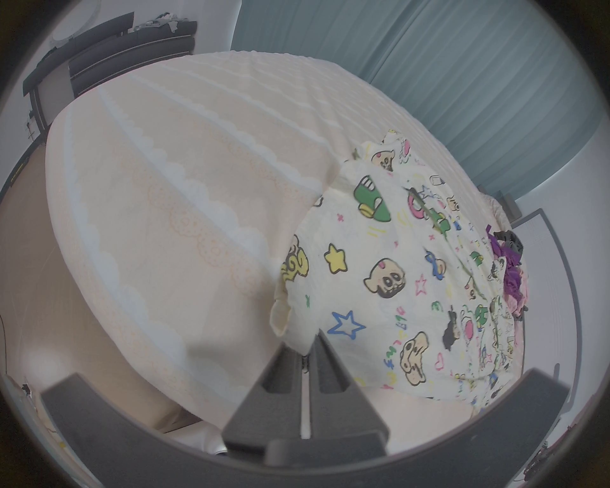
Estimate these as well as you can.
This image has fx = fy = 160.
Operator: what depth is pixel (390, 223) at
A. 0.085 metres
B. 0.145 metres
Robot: B
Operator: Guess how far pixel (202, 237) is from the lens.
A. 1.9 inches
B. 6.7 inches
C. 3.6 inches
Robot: C
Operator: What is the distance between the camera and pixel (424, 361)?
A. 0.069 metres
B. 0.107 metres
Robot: B
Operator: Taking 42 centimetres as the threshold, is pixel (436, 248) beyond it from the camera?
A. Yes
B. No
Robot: B
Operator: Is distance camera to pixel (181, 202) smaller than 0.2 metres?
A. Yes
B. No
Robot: A
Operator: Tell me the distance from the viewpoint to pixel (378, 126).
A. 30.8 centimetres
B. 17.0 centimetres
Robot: A
